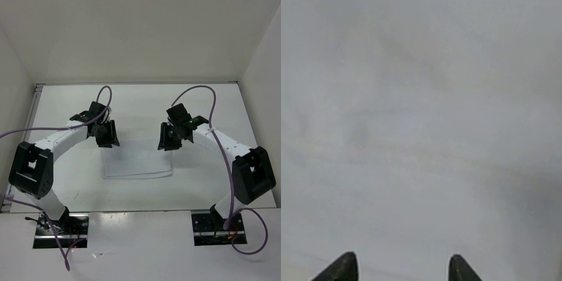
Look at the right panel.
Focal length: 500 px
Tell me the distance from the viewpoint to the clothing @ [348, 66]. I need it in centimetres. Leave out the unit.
23.0
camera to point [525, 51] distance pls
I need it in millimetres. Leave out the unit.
199
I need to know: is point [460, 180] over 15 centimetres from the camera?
Yes.
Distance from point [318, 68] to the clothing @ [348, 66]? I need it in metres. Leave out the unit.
0.017
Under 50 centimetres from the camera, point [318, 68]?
Yes.
